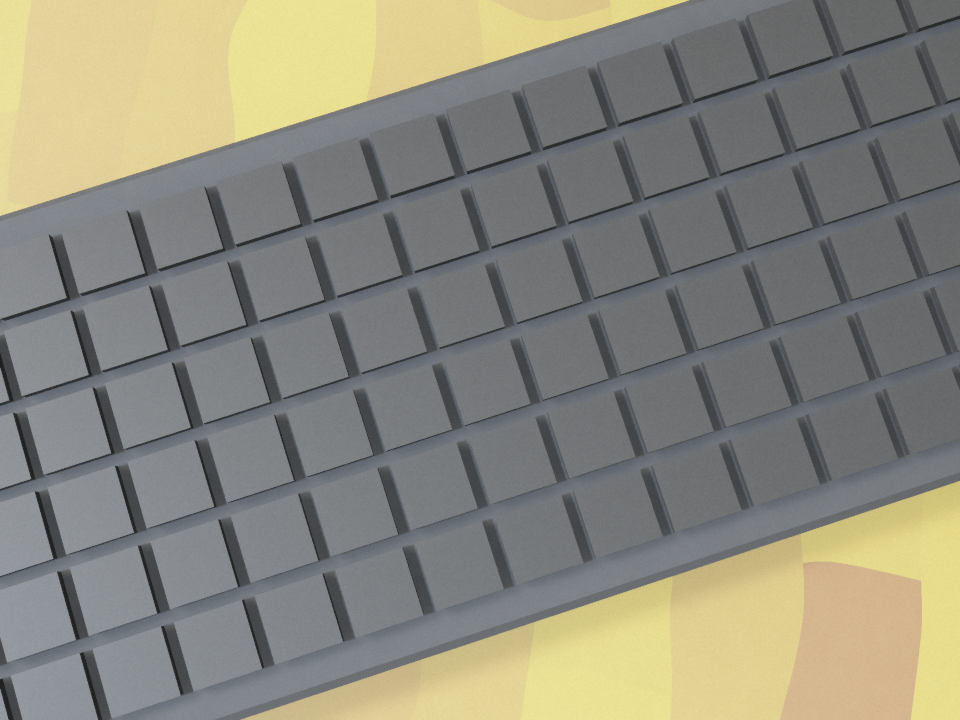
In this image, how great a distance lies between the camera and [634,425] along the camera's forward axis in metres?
0.299

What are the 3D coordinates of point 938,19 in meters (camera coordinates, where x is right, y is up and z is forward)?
(0.110, 0.082, 0.309)

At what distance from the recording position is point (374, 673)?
293 millimetres

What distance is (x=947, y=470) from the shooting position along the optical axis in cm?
29.7

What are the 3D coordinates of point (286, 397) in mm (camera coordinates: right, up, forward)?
(-45, -9, 298)

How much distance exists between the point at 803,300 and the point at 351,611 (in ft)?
0.414

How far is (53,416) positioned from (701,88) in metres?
0.170

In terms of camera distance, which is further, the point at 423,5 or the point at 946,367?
the point at 423,5

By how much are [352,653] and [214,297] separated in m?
0.088

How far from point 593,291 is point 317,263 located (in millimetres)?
65

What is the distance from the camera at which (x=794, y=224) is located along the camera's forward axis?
0.302 meters

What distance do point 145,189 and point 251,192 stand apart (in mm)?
26

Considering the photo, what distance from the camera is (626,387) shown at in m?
0.297

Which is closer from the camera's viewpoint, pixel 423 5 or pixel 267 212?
pixel 267 212

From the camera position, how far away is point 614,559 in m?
0.295

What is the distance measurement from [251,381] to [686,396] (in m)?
0.100

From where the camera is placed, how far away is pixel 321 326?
299 millimetres

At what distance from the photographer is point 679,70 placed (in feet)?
1.018

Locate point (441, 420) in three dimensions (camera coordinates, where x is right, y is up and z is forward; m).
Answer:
(-0.009, -0.014, 0.296)

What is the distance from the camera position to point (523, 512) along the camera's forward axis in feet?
0.962
